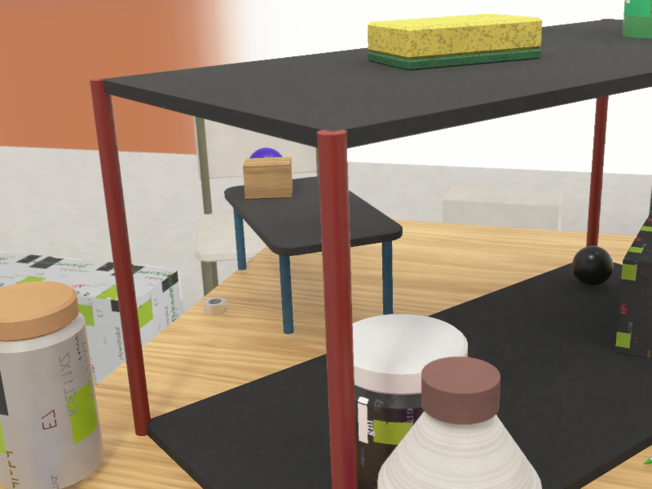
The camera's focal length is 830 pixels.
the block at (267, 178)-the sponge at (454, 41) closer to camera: The sponge
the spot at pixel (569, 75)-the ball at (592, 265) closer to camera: The spot at pixel (569, 75)
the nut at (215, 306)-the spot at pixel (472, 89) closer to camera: The spot at pixel (472, 89)
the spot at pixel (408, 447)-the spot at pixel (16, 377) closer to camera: The spot at pixel (408, 447)
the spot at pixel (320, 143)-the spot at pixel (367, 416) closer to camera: The spot at pixel (320, 143)
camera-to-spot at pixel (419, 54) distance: 484 mm
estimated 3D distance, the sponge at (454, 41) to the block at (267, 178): 359 mm
